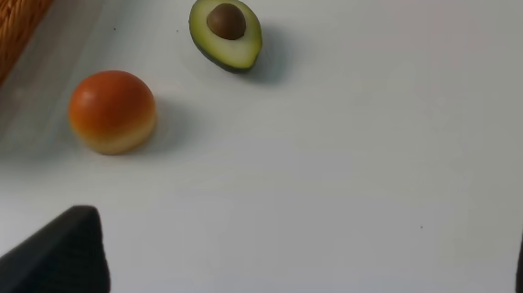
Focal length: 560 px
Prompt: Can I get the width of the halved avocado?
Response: Roughly 2.6 inches

